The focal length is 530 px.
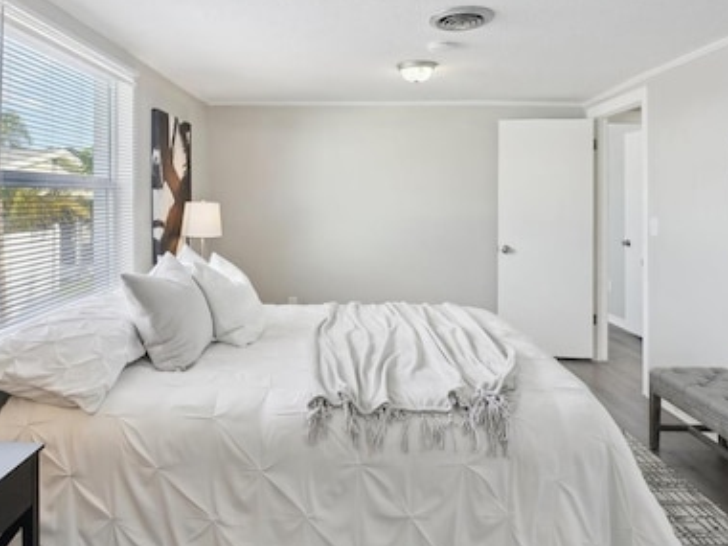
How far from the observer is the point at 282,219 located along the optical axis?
4871mm

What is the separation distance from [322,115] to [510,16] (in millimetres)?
2476

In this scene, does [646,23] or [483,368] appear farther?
[646,23]

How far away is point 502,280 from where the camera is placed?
16.3 ft

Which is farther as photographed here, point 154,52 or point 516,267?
point 516,267

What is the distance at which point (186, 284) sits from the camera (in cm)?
239

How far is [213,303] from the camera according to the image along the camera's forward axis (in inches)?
100

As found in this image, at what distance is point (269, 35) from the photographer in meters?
2.73

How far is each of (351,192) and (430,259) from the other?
953 millimetres

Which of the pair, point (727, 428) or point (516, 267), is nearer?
point (727, 428)

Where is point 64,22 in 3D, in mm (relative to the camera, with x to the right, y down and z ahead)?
(-1389, -1163, 2214)

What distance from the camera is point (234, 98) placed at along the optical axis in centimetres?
449

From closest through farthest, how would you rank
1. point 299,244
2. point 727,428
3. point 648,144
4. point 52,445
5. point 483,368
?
point 52,445 < point 483,368 < point 727,428 < point 648,144 < point 299,244

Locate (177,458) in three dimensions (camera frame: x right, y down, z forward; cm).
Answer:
(-63, 61, 176)

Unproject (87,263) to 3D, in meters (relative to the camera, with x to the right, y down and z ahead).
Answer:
(-1.45, -0.05, 2.61)

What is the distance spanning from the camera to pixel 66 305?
7.83 ft

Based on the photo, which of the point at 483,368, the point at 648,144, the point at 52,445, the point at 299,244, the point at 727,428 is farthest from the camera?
the point at 299,244

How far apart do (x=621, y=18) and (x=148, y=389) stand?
2763mm

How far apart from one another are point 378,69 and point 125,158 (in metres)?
1.77

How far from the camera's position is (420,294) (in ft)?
16.6

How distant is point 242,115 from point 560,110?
2.90 meters

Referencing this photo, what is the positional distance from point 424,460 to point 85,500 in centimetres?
113

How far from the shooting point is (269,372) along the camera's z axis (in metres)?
2.17
